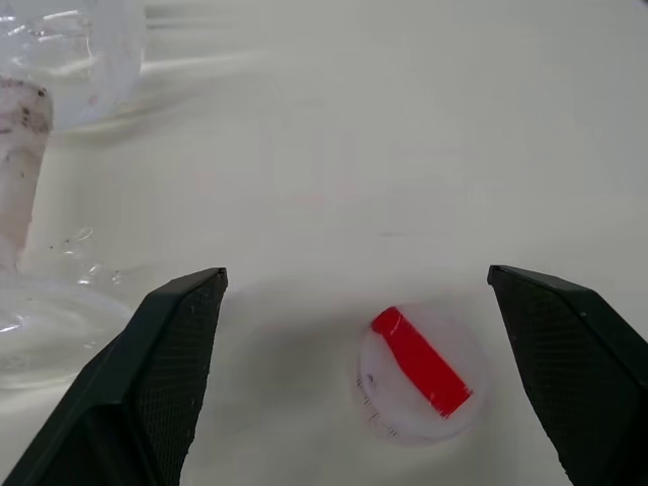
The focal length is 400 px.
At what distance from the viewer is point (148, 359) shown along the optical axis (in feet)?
0.20

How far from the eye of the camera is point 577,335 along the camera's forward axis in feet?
0.23

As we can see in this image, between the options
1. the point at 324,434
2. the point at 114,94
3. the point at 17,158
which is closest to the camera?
the point at 324,434

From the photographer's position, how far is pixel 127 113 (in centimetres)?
16.7

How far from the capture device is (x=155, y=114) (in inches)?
6.71

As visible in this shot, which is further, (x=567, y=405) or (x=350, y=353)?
(x=350, y=353)

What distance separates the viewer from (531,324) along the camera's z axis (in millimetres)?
84

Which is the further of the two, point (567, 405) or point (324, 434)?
point (324, 434)

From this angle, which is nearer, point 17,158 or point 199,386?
point 199,386

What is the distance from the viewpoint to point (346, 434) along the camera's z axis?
0.354 ft

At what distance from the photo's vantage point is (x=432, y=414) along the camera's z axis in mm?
113

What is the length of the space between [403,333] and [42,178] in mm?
133

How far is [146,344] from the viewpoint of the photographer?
63mm

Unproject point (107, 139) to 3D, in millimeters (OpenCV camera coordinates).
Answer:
(-85, -41, 158)

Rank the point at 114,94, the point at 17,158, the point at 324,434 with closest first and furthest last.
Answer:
the point at 324,434 < the point at 17,158 < the point at 114,94

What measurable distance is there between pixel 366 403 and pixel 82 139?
0.14m

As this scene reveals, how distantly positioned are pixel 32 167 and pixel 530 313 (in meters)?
0.16

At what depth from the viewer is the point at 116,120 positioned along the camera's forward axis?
0.538 ft

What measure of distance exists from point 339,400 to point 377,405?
1.1 centimetres

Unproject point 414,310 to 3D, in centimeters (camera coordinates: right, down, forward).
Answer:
(3.1, 2.2, 13.1)

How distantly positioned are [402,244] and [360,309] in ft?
0.10

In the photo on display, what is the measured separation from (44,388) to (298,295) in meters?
0.07

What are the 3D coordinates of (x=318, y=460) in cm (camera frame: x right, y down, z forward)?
(-0.1, 5.6, 10.1)
